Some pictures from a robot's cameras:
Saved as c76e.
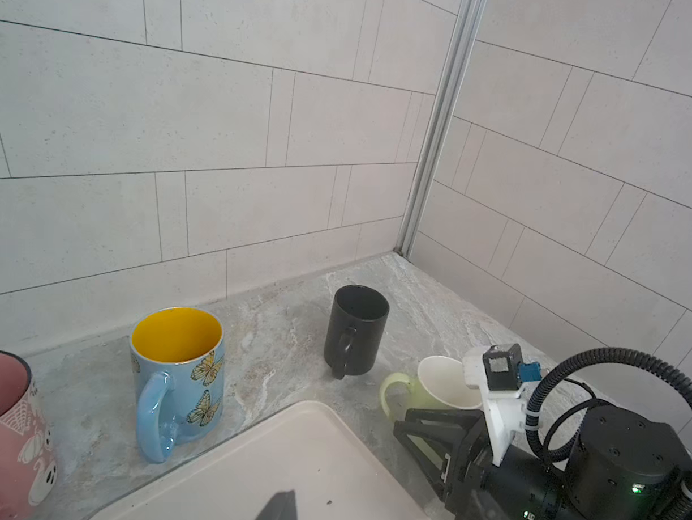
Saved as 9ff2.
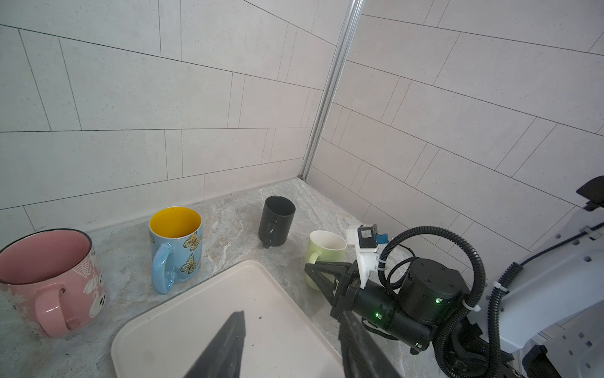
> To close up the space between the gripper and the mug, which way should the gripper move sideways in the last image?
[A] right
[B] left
B
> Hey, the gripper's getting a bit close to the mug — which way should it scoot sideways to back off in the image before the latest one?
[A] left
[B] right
B
